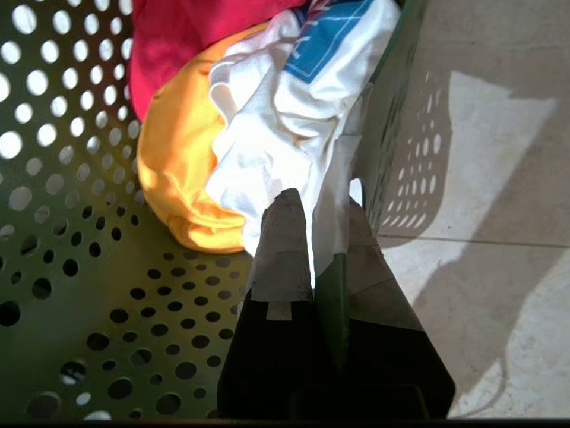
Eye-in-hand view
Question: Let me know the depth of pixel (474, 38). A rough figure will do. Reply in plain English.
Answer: From where the picture was taken, pixel (474, 38) is about 14 in away.

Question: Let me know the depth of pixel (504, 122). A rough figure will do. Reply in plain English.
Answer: From where the picture was taken, pixel (504, 122) is about 14 in away.

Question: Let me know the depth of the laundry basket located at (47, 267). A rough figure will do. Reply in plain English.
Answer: From where the picture was taken, the laundry basket located at (47, 267) is about 11 in away.

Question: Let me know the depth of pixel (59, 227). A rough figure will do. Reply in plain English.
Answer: From where the picture was taken, pixel (59, 227) is about 11 in away.

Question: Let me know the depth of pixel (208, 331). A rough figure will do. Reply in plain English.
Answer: From where the picture was taken, pixel (208, 331) is about 12 in away.

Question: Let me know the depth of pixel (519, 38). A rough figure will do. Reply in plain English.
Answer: From where the picture was taken, pixel (519, 38) is about 13 in away.

